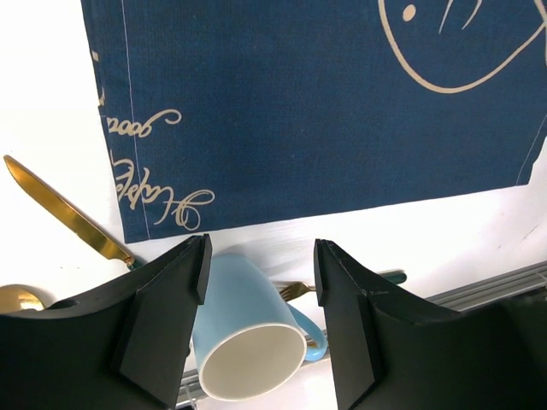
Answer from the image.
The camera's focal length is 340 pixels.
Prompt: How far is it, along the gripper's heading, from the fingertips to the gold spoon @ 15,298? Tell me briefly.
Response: About 2.9 cm, forward only.

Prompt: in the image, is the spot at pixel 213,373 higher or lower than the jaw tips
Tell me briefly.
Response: The spot at pixel 213,373 is lower in the image.

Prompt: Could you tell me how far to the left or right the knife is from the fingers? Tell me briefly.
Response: From here, 16.4 cm to the left.

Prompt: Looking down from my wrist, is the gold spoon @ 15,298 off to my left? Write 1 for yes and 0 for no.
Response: 1

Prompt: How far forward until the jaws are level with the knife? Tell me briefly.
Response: Roughly 7.7 cm ahead of the tips.

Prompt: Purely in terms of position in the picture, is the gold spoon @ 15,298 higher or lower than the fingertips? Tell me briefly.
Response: In the picture, the gold spoon @ 15,298 appears lower than the fingertips.

